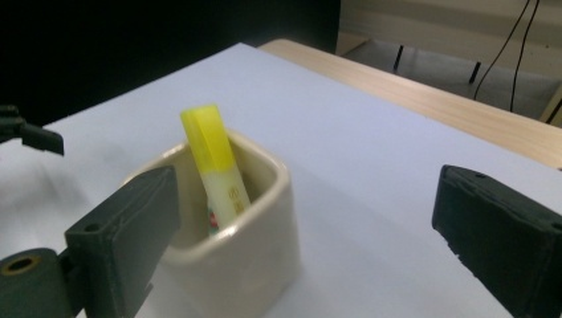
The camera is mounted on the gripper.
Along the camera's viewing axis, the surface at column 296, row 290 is 8.5 in out.
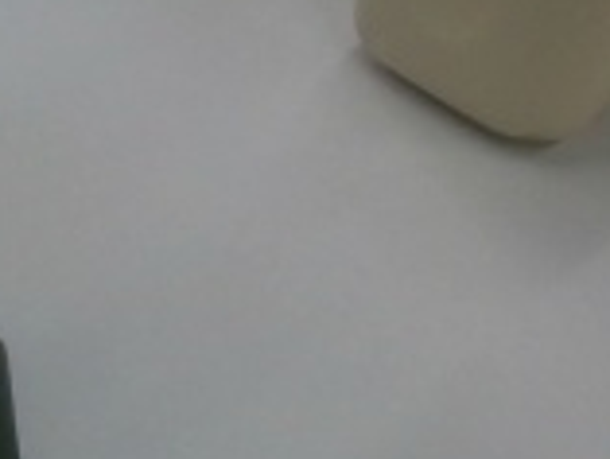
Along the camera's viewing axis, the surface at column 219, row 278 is 7.6 in out.
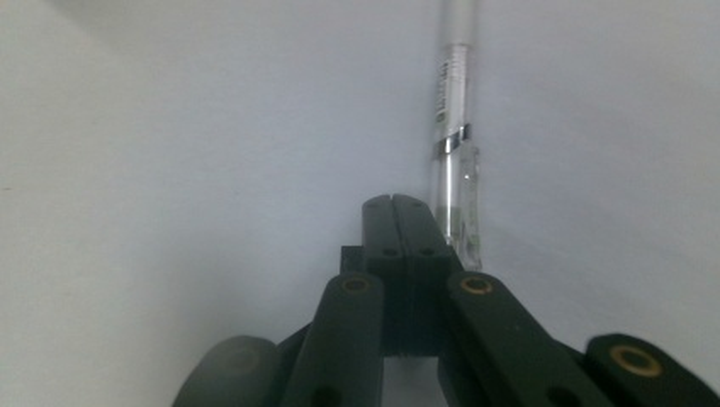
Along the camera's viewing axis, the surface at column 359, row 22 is 5.5 in out.
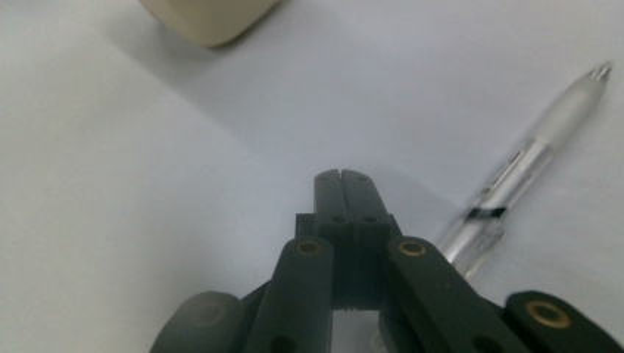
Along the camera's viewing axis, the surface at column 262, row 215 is 5.3 in out.
